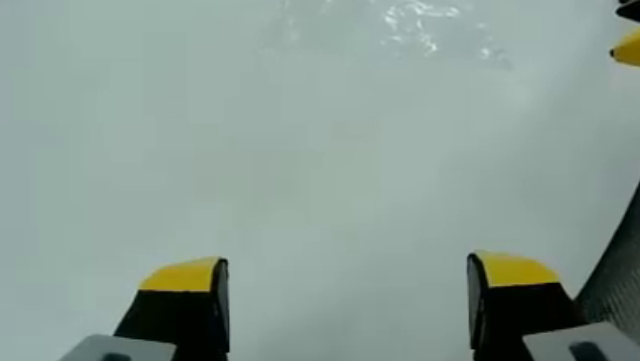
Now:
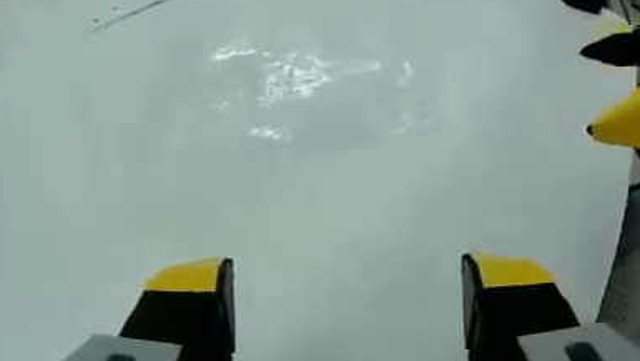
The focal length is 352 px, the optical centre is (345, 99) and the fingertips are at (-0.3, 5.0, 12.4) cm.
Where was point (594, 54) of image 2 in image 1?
[625, 13]
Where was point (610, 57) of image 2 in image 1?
[638, 16]
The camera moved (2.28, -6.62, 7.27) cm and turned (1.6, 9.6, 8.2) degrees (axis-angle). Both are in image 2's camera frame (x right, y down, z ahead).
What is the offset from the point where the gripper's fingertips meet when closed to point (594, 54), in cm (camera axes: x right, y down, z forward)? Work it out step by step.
Same point in image 1: (625, 13)
Lens distortion: too large to triangulate
Estimated depth ~ 20.7 cm
Right of the camera ~ 18.2 cm
Down from the camera ~ -3.3 cm
From the fingertips = (right, down, depth) - fingertips = (18.2, -3.3, 20.7) - (-0.3, 5.0, 12.4) = (18.5, -8.3, 8.3) cm
Would closing now pinch that exact spot? no
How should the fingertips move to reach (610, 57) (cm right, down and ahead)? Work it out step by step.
Same point in image 1: (638, 16)
Lens distortion: too large to triangulate
Estimated depth ~ 19.5 cm
Right of the camera ~ 18.9 cm
Down from the camera ~ -3.0 cm
From the fingertips = (right, down, depth) - fingertips = (18.9, -3.0, 19.5) - (-0.3, 5.0, 12.4) = (19.2, -8.0, 7.1) cm
Would closing now pinch that exact spot? no
